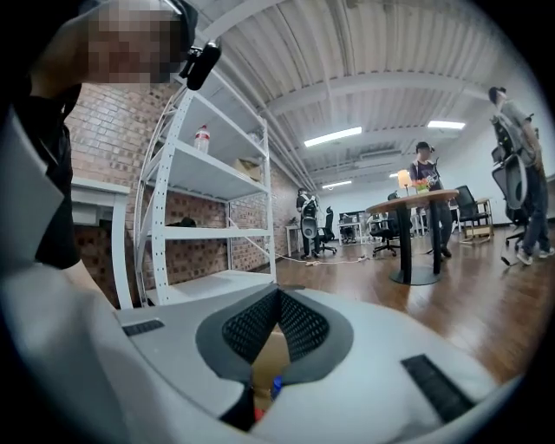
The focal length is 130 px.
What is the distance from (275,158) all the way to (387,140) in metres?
2.976

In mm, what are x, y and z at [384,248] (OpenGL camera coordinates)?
(1905, -556, -1979)

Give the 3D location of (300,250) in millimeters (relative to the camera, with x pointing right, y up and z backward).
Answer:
(626, -958, -3797)

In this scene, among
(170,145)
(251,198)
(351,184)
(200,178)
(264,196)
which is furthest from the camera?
(351,184)

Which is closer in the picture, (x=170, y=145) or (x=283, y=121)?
(x=170, y=145)

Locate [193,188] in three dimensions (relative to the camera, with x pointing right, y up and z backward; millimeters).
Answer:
(-778, 266, -1062)

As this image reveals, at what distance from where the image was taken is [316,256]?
2691 millimetres

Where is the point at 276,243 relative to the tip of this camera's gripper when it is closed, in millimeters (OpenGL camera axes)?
(-56, -468, -2549)

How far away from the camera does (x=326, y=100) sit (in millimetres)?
1914

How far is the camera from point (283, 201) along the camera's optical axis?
3316 millimetres

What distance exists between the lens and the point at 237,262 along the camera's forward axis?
5.312 feet

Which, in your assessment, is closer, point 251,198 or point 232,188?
point 232,188

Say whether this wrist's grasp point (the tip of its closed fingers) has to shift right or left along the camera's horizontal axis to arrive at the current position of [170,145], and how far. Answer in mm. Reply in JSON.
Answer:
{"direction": "left", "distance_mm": 494}

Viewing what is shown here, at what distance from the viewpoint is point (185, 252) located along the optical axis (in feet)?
3.420

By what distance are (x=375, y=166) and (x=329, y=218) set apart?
114.57 inches

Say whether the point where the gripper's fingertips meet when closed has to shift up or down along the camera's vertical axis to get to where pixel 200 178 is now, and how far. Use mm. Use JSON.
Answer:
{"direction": "up", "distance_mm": 342}

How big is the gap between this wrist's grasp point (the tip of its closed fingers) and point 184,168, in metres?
0.900

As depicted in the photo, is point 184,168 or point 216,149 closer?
point 184,168

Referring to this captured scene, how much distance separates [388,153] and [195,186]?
193.71 inches

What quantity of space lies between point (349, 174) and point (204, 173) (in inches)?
194.26

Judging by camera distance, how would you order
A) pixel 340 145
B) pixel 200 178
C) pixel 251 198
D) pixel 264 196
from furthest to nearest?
1. pixel 340 145
2. pixel 264 196
3. pixel 251 198
4. pixel 200 178

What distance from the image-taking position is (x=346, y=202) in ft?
16.273

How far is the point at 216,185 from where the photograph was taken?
3.368 feet

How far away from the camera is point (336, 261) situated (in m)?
2.103

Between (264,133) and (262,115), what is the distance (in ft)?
3.773

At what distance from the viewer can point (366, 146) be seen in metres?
3.172

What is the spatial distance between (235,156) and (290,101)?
1.568 meters
